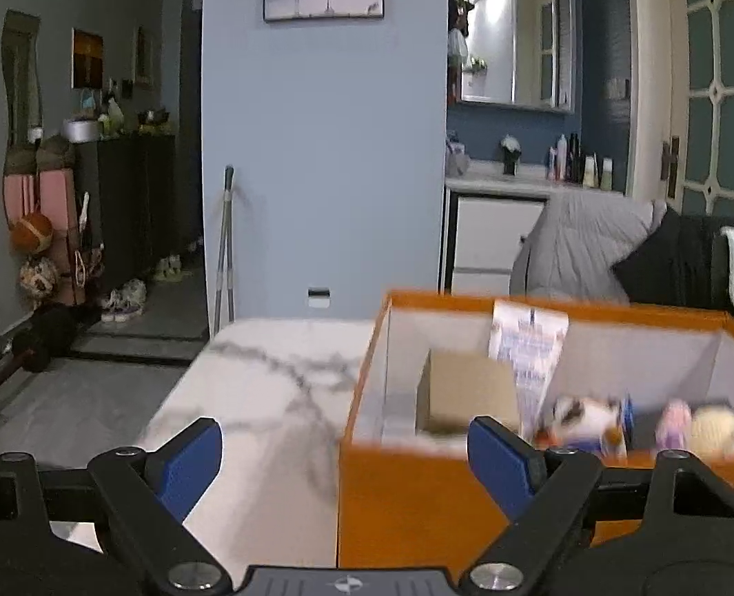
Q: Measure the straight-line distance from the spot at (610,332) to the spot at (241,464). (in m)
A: 0.288 m.
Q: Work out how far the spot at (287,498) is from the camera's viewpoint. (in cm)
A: 29.8 cm.
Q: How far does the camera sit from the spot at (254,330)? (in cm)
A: 56.1 cm.
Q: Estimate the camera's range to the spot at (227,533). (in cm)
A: 26.3 cm.
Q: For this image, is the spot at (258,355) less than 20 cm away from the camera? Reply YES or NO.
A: NO.
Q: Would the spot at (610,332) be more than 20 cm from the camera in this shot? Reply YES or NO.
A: YES.
